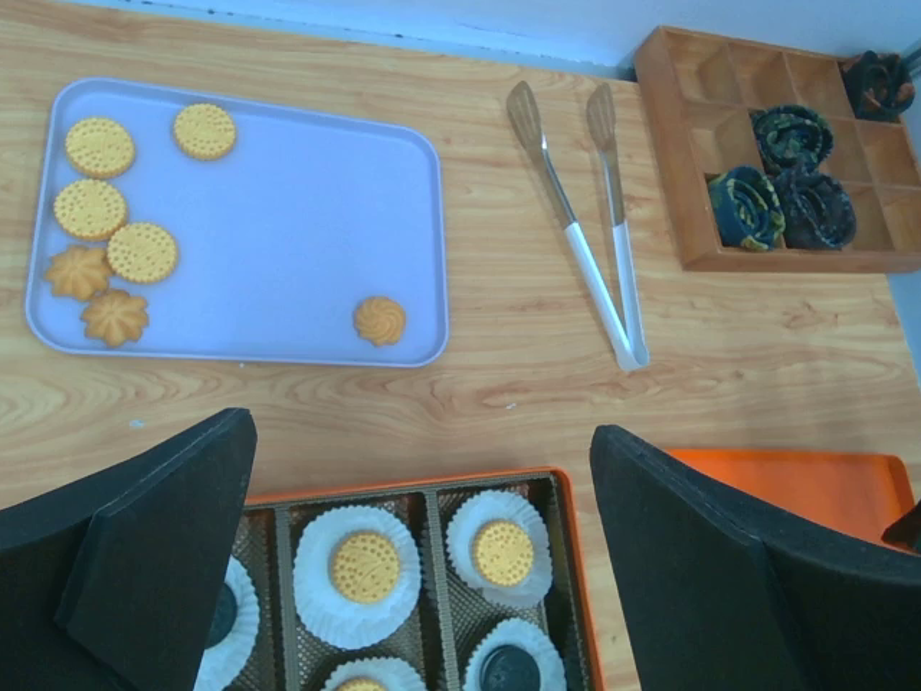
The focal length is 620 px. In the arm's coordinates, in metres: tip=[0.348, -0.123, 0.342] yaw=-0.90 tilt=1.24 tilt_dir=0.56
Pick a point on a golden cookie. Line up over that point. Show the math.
Golden cookie: at (143, 251)
Where the gripper would land: (289, 518)
Offset right in the picture ~ -0.121 m
Offset up in the picture ~ 0.185 m
Picture right, in the arm's axes = (cos(yaw), sin(yaw)) = (cos(-0.90), sin(-0.90)) = (0.622, -0.783)
Picture up, in the arm's axes = (-sin(yaw), cos(yaw)) = (0.783, 0.622)
Move = offset right * picture right + offset up * picture up = -0.121 * (0.622, -0.783) + 0.185 * (0.783, 0.622) = (0.070, 0.210) m
Target = tip + move = (0.348, -0.123) + (0.070, 0.210) = (0.418, 0.087) m
Distance to move = sqrt(0.070**2 + 0.210**2) = 0.221 m
Already lined up (within 0.02 m)? 0.221 >= 0.02, so no
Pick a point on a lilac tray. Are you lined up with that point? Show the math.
Lilac tray: at (302, 219)
Where the gripper would land: (289, 518)
Offset right in the picture ~ -0.008 m (measured in the arm's xy plane; from this camera angle, the point appears right of the landing spot)
Offset up in the picture ~ 0.240 m
Picture right, in the arm's axes = (cos(yaw), sin(yaw)) = (cos(-0.90), sin(-0.90)) = (0.622, -0.783)
Picture up, in the arm's axes = (-sin(yaw), cos(yaw)) = (0.783, 0.622)
Move = offset right * picture right + offset up * picture up = -0.008 * (0.622, -0.783) + 0.240 * (0.783, 0.622) = (0.183, 0.156) m
Target = tip + move = (0.348, -0.123) + (0.183, 0.156) = (0.531, 0.033) m
Distance to move = sqrt(0.183**2 + 0.156**2) = 0.240 m
Lined up (within 0.02 m)? 0.240 >= 0.02, so no
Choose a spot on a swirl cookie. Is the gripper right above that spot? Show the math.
Swirl cookie: at (379, 320)
Where the gripper would land: (289, 518)
Offset right in the picture ~ 0.060 m
Offset up in the picture ~ 0.159 m
Picture right, in the arm's axes = (cos(yaw), sin(yaw)) = (cos(-0.90), sin(-0.90)) = (0.622, -0.783)
Picture up, in the arm's axes = (-sin(yaw), cos(yaw)) = (0.783, 0.622)
Move = offset right * picture right + offset up * picture up = 0.060 * (0.622, -0.783) + 0.159 * (0.783, 0.622) = (0.162, 0.052) m
Target = tip + move = (0.348, -0.123) + (0.162, 0.052) = (0.510, -0.071) m
Distance to move = sqrt(0.162**2 + 0.052**2) = 0.170 m
Lined up (within 0.02 m)? 0.170 >= 0.02, so no
